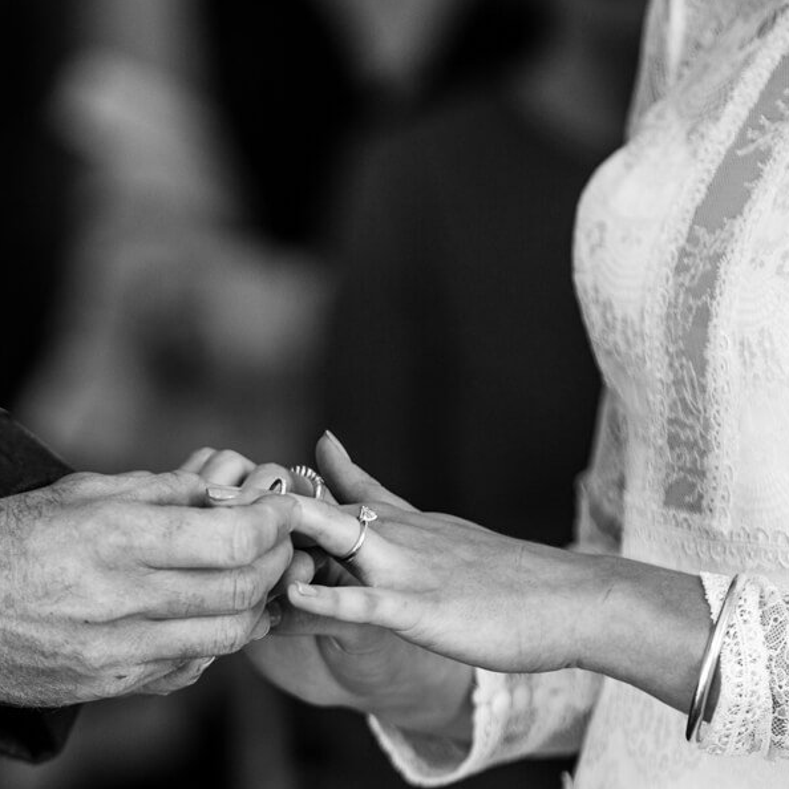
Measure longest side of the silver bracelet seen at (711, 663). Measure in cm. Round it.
7 cm
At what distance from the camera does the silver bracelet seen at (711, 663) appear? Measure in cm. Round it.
114 cm
